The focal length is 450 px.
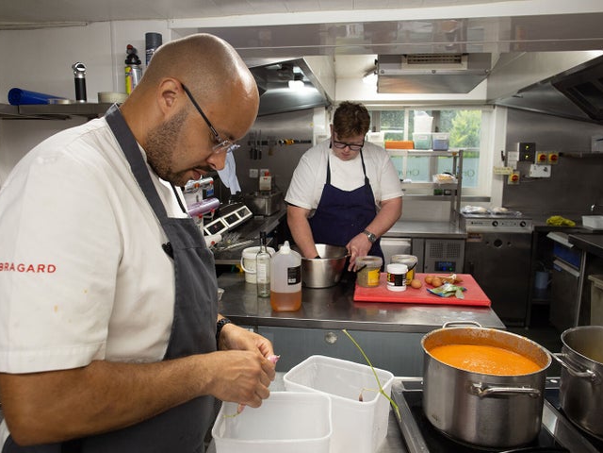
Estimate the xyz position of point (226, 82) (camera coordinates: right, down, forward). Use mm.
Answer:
(-158, -304, 943)

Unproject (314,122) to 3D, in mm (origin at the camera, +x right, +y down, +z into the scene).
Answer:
(161, -1321, 5673)

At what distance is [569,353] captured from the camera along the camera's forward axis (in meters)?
1.02

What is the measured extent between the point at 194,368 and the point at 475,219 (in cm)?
430

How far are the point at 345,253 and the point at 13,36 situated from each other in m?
2.11

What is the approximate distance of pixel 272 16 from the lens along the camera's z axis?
7.47 feet

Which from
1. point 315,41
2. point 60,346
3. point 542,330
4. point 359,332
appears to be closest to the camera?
point 60,346

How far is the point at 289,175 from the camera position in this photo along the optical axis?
18.9 feet

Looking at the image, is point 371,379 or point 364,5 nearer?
point 371,379

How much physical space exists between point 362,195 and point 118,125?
211 centimetres

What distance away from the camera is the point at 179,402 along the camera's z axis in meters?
0.87

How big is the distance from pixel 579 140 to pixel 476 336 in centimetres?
481

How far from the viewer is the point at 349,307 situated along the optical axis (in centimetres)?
214

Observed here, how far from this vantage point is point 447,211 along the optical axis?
5324 millimetres

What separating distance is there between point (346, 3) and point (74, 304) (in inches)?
75.0

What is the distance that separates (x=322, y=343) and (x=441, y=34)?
168cm

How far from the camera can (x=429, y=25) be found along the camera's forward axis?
222 centimetres

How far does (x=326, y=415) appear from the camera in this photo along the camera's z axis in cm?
94

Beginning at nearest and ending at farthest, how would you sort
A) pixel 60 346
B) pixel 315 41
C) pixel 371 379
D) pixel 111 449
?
1. pixel 60 346
2. pixel 111 449
3. pixel 371 379
4. pixel 315 41

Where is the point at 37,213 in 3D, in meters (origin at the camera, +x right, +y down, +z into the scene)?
(-0.43, -0.02, 0.72)

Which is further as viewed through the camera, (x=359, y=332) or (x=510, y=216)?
(x=510, y=216)

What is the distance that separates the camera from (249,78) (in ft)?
3.32
